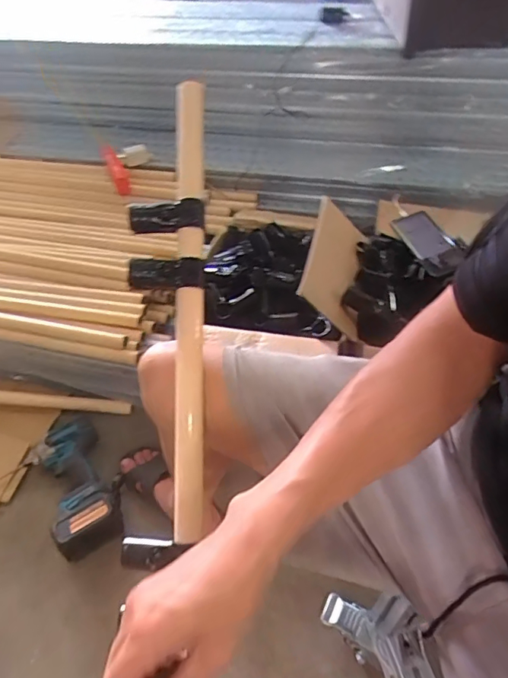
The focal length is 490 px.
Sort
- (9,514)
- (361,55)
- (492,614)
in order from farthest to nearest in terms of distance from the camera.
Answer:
(361,55)
(9,514)
(492,614)

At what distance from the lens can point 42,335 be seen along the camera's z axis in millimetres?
991

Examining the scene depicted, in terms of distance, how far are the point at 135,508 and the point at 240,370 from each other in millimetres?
569

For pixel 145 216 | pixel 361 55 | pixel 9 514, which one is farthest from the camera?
pixel 361 55

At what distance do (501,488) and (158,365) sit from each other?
0.342 m

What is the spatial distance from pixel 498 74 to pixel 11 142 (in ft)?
4.281

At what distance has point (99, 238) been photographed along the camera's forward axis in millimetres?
1184

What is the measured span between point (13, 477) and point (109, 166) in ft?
2.737

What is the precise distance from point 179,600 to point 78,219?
1.134 metres

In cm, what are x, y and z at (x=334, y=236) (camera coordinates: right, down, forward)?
(15.0, -19.2, 91.5)

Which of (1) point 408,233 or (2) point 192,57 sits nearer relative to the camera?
(1) point 408,233

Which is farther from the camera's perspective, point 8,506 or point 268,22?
point 268,22

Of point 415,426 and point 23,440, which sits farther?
point 23,440

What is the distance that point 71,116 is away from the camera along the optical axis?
1408 mm

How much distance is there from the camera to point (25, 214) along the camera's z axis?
1279 mm

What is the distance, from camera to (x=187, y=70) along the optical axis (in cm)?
130.8

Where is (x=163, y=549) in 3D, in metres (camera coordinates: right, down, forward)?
(-0.087, 0.202, 0.485)

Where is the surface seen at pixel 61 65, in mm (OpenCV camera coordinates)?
(-527, -752, 1307)

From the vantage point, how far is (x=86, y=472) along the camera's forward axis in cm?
95.0

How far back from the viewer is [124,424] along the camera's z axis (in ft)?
3.398

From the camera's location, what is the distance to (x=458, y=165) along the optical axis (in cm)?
122.1

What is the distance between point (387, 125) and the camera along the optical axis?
1.278m

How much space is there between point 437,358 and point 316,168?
1.044 metres
